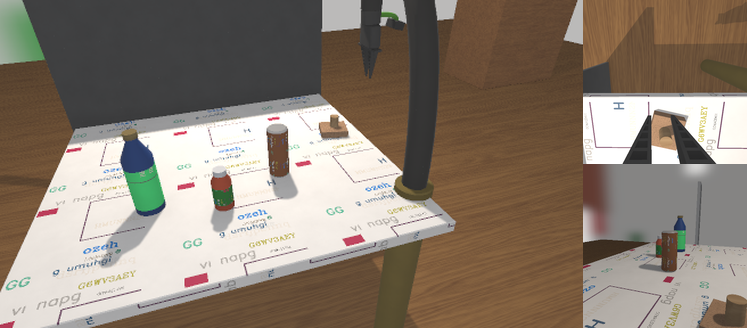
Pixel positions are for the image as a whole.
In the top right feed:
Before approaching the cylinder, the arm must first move 0.8 inches right and 4.3 inches down.
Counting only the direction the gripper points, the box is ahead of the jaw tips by 5.2 inches.
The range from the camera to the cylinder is 10.8 inches.
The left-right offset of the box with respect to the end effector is 0.6 inches right.
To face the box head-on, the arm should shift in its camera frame down.
